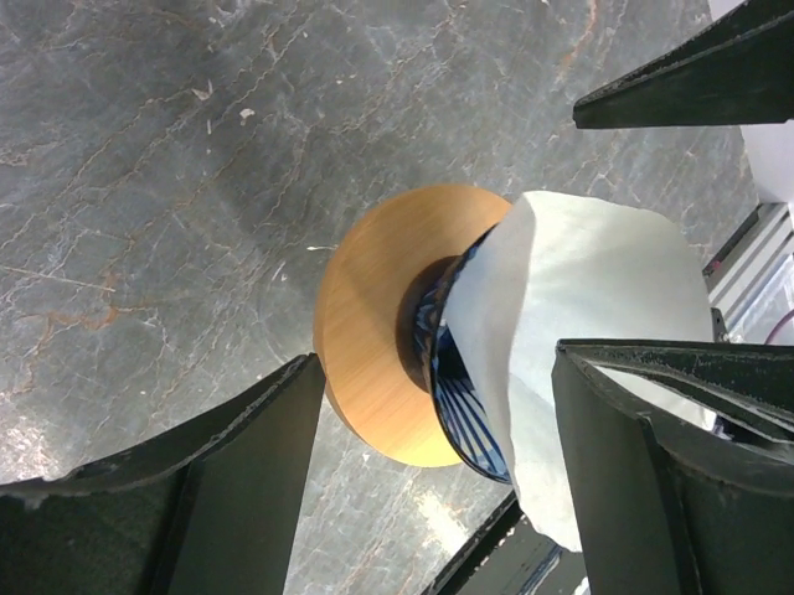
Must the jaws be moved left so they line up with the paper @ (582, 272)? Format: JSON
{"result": false}

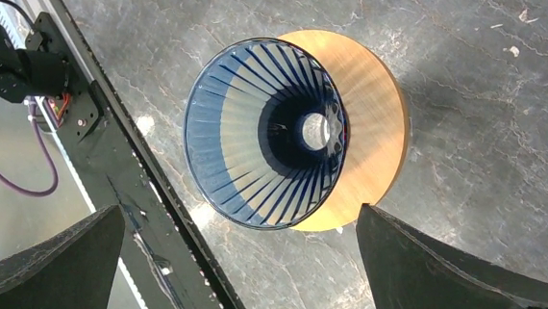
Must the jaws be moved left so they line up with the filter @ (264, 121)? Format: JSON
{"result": false}

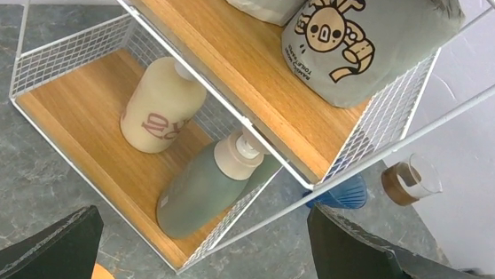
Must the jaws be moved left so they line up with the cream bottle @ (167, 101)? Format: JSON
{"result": true}

